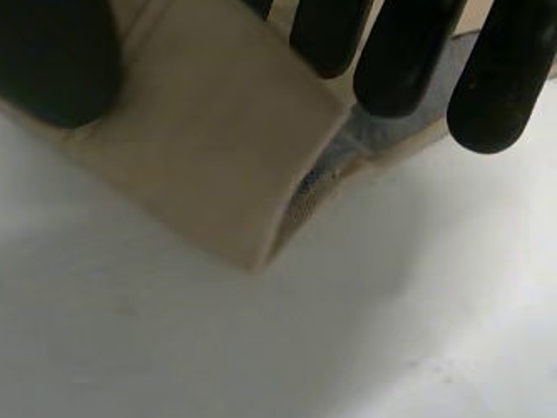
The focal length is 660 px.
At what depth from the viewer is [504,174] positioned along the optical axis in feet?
0.610

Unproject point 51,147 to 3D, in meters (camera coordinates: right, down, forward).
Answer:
(-0.041, -0.011, 0.118)

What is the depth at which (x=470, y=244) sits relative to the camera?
0.520 ft

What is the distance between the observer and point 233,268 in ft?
0.401

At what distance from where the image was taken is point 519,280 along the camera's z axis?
15.9 cm

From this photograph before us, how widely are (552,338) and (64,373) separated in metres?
0.107

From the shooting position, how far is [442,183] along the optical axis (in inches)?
6.62

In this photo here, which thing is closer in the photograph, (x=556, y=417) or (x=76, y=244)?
(x=76, y=244)

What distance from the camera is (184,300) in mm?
113

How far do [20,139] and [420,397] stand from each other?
8.6 centimetres

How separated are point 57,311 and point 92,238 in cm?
1.4

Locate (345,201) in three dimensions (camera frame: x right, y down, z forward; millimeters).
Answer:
(15, -2, 146)

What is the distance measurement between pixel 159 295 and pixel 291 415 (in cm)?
2.9

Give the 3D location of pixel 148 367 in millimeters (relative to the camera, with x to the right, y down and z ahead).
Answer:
(-20, 24, 103)

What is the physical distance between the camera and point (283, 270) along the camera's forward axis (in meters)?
0.127

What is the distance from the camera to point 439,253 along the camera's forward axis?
0.151 metres

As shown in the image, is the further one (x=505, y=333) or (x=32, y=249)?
(x=505, y=333)

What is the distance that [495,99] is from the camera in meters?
0.118

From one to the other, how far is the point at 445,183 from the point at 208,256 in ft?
0.247

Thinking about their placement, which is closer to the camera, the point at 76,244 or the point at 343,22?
the point at 76,244

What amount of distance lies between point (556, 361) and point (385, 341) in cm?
4.5
